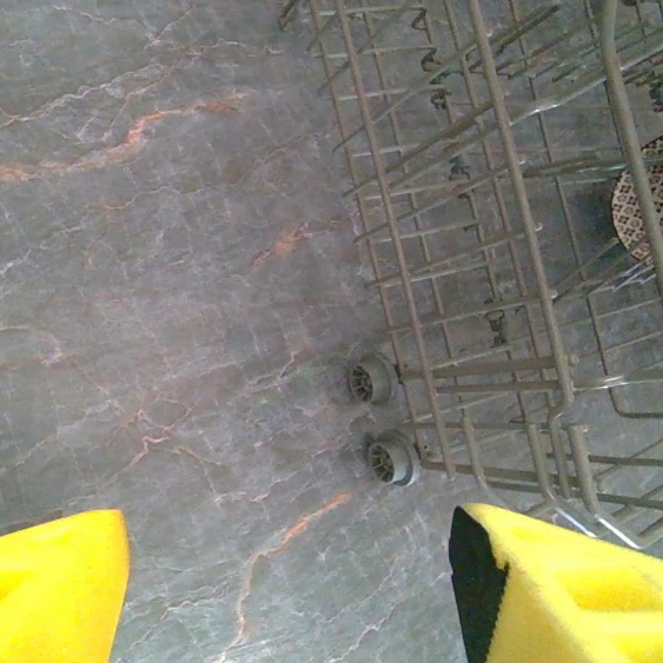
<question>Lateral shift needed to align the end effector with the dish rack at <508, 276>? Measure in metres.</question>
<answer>0.184 metres to the right</answer>
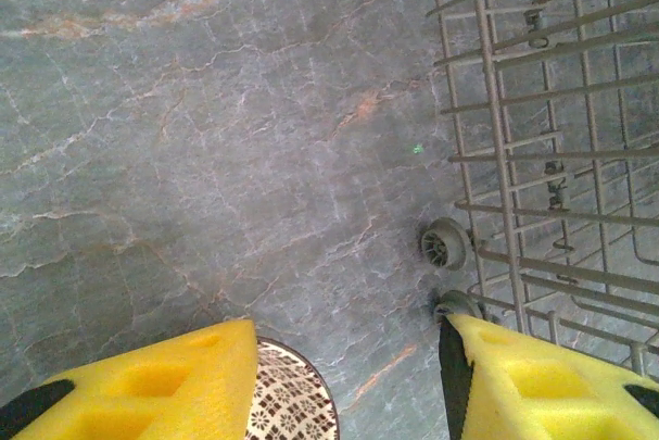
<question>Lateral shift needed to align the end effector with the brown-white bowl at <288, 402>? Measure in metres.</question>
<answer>0.028 metres to the left</answer>
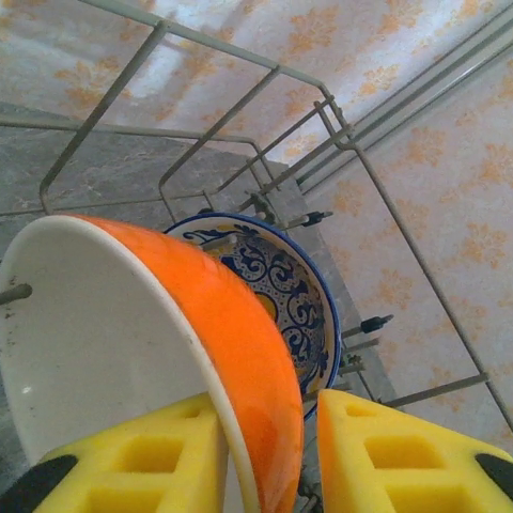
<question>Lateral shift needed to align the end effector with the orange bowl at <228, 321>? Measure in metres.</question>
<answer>0.010 metres to the left</answer>
